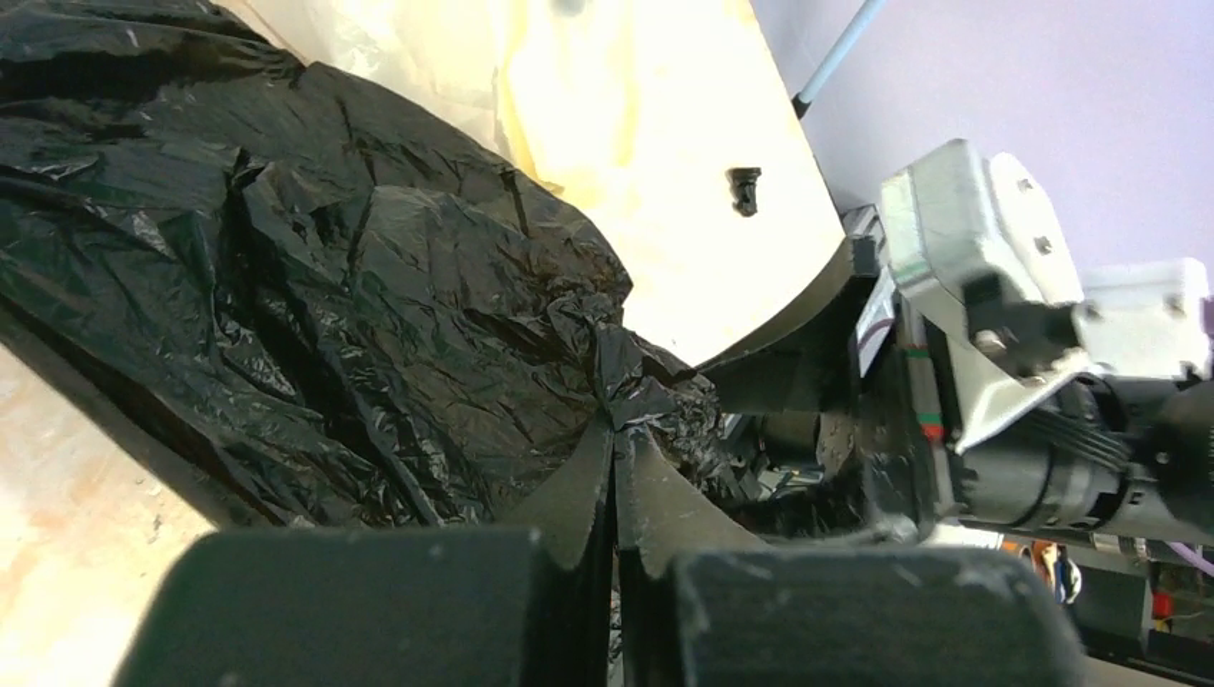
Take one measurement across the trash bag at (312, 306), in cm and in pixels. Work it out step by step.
Actual size ≈ 17.7 cm
Edges: (203, 469), (438, 120)
Apparent size = sqrt((438 - 203)^2 + (469 - 120)^2) = 421 px
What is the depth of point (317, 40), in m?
0.283
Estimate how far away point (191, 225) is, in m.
0.225
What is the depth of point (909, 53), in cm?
56.8
